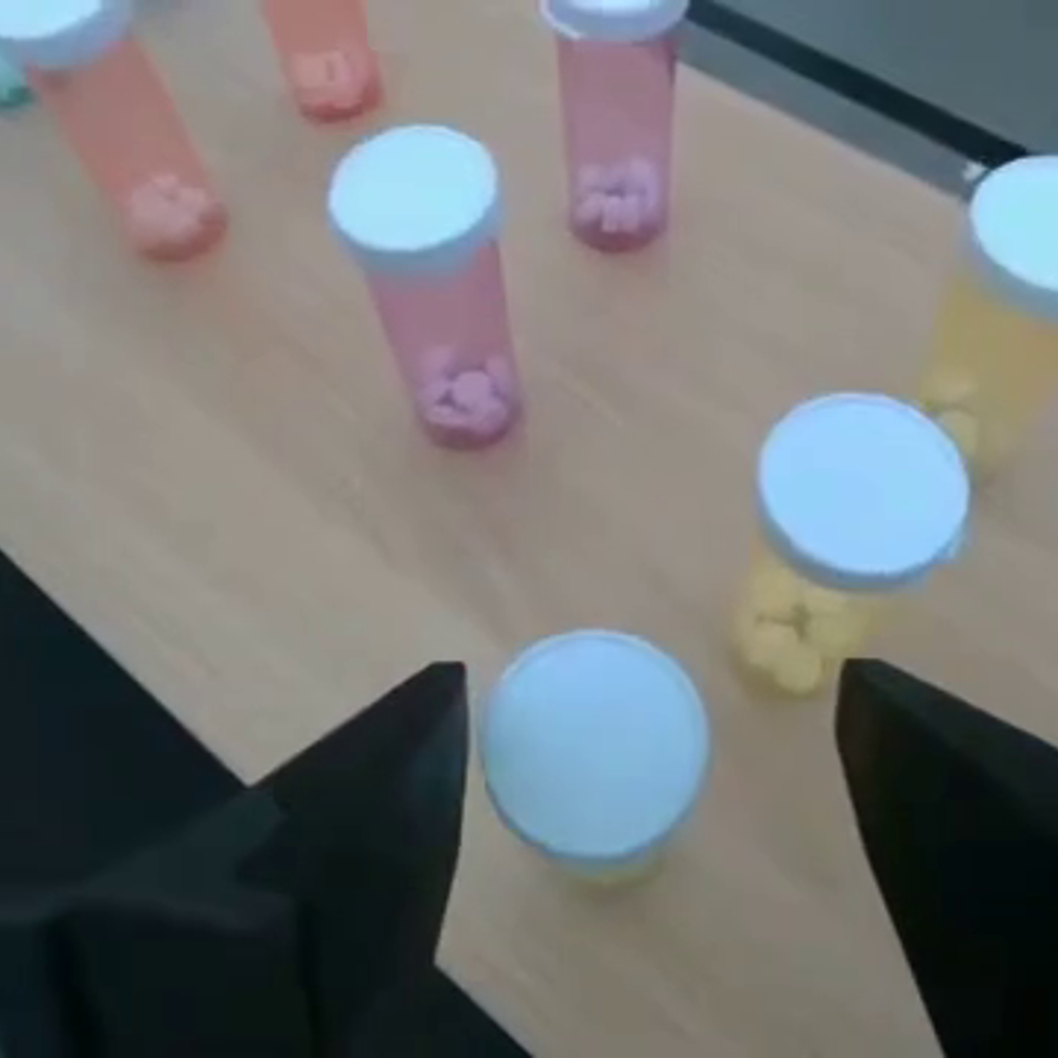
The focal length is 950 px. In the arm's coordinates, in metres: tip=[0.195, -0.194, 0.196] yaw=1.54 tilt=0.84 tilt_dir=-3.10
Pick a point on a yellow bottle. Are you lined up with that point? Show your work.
Yellow bottle: pixel (595, 747)
Going straight down, the gripper lands at: (652, 695)
Error right in the picture ~ -0.007 m
Error up in the picture ~ -0.006 m
Picture right, in the arm's axes = (cos(yaw), sin(yaw)) = (cos(1.54), sin(1.54)) = (0.031, 1.000)
Picture up, in the arm's axes = (-sin(yaw), cos(yaw)) = (-1.000, 0.031)
Move = error right * picture right + error up * picture up = -0.007 * (0.031, 1.000) + (-0.006) * (-1.000, 0.031) = (0.006, -0.007) m
New position = tip + move = (0.195, -0.194) + (0.006, -0.007) = (0.201, -0.201) m
Length of the move = sqrt(0.006**2 + (-0.007)**2) = 0.009 m
Lined up (within 0.02 m)? 0.009 < 0.02, so yes
